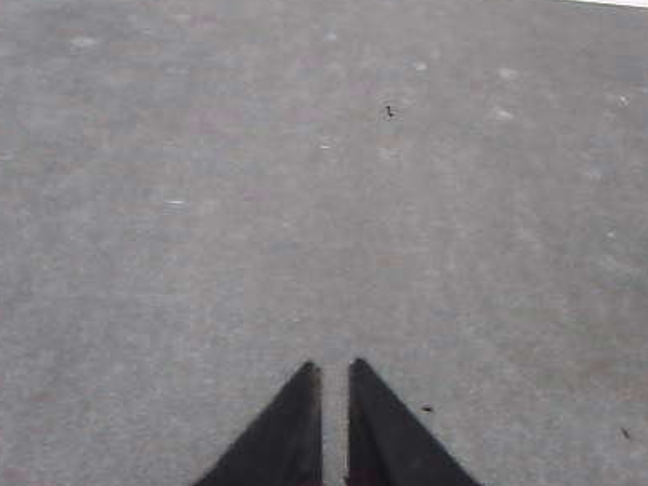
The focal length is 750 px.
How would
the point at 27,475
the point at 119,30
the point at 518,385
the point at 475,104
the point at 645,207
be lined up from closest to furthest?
the point at 27,475 < the point at 518,385 < the point at 645,207 < the point at 475,104 < the point at 119,30

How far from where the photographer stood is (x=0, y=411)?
262 mm

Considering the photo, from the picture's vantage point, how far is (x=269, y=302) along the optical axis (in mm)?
320

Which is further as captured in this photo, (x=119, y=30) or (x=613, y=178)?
(x=119, y=30)

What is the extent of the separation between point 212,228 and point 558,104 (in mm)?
281

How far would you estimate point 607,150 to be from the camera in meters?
0.47

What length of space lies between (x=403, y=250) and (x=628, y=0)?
0.51 metres

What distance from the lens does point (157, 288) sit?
1.051 ft

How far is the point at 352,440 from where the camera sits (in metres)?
0.11

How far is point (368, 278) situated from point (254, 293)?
0.05 metres

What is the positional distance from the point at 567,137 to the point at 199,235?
0.833ft

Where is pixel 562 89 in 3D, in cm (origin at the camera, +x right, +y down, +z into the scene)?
(17.2, -11.1, 53.9)

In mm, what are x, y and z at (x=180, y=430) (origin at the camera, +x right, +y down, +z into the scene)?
(-49, 64, 262)

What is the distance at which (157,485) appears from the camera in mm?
245

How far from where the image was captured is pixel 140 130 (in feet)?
1.41

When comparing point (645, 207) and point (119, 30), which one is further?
point (119, 30)

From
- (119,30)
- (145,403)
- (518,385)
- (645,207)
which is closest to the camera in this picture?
(145,403)

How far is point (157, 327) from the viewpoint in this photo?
302 mm

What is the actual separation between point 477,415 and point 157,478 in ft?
0.38

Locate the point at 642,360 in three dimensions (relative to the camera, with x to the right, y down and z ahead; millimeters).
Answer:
(131, 48, 313)

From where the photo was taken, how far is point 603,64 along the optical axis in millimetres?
589

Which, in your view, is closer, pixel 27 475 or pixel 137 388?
pixel 27 475

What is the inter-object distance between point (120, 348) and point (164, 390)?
0.091 feet
